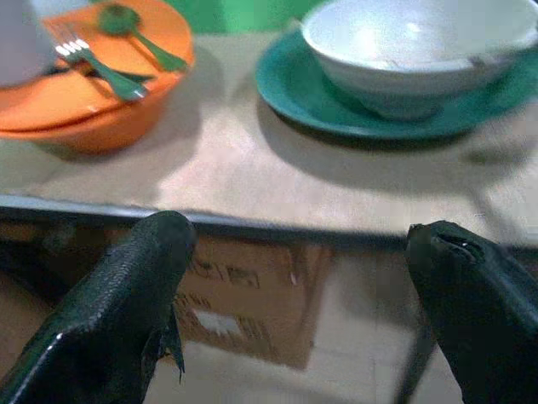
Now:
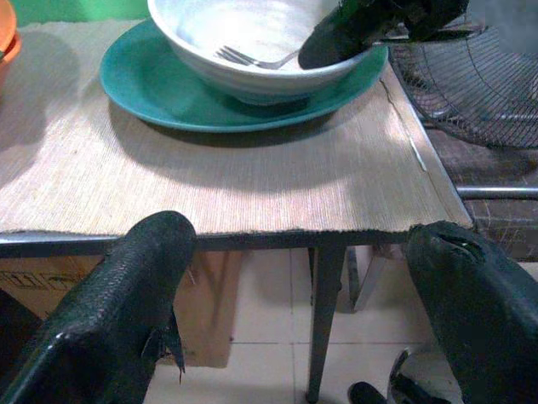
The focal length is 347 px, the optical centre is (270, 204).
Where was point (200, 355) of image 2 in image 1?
[282, 354]
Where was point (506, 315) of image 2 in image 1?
on the gripper
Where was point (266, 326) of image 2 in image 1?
[347, 338]
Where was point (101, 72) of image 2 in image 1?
[256, 75]
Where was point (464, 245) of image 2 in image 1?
on the gripper
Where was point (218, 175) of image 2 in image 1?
[361, 176]
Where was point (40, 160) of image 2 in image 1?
[200, 152]
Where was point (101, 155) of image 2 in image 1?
[252, 151]
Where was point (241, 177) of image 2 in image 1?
[384, 181]
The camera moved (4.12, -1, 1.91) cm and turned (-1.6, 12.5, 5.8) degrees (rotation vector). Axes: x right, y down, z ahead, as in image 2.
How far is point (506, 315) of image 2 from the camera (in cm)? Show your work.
In image 1: it moves with the camera, so can't triangulate
Depth ≈ 6.2 cm
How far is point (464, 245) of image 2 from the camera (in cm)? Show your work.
In image 1: it moves with the camera, so can't triangulate
Depth ≈ 7.9 cm
